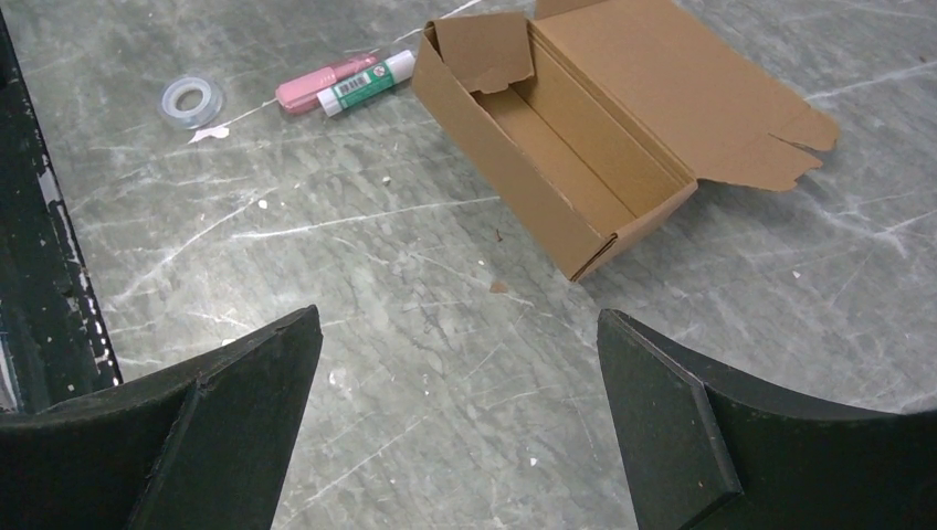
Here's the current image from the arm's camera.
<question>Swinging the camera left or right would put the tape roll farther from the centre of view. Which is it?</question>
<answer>right</answer>
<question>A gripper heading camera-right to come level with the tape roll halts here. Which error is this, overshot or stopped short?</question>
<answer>overshot</answer>
